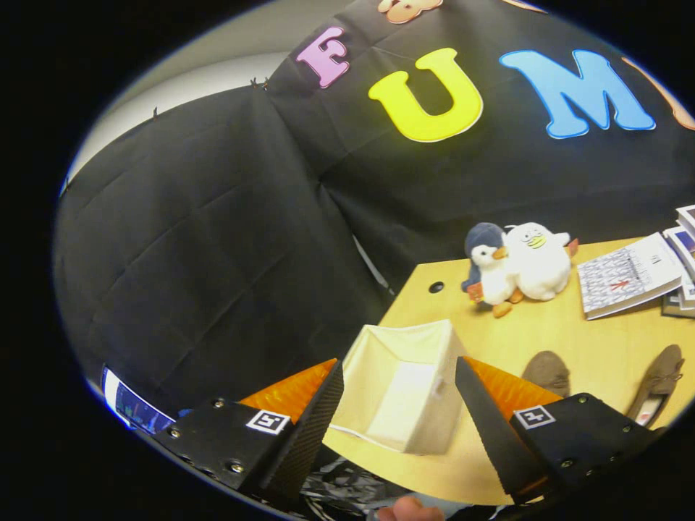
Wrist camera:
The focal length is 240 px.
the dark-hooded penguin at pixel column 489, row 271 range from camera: 45 cm
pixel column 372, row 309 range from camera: 114 cm
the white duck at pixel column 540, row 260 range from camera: 37 cm
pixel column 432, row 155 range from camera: 60 cm
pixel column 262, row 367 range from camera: 83 cm
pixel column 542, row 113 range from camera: 30 cm
